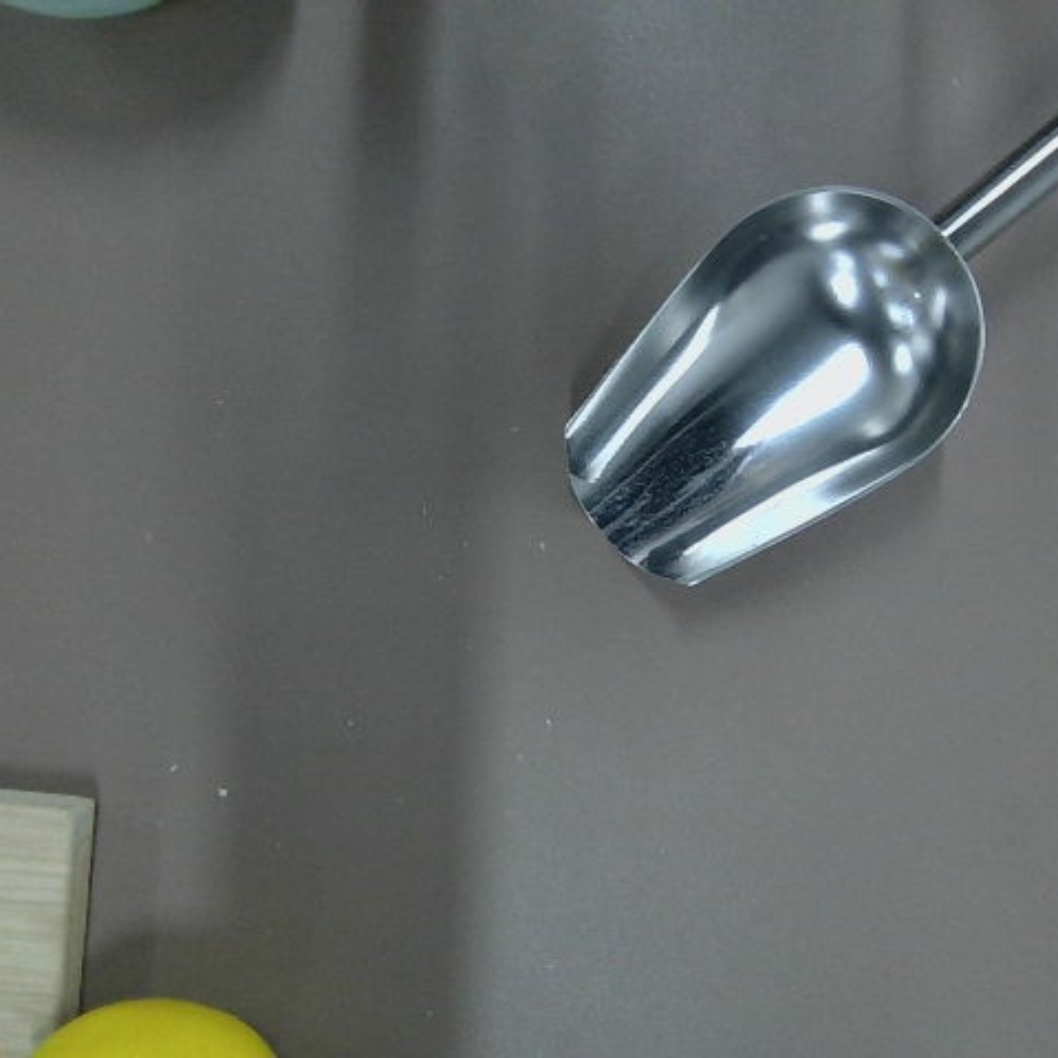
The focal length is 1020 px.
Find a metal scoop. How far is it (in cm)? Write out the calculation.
Position in the image: (805, 364)
Edge pixels: (798, 192), (977, 371)
Size in pixels = √((977 - 798)² + (371 - 192)²) = 253 px
True size ≈ 8.3 cm
Depth = focal length · true size / size in pixels = 1020 · 8.3 / 253 = 33.5 cm
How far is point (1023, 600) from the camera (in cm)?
36.9
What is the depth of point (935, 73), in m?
0.37
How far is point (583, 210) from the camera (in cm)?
37.0
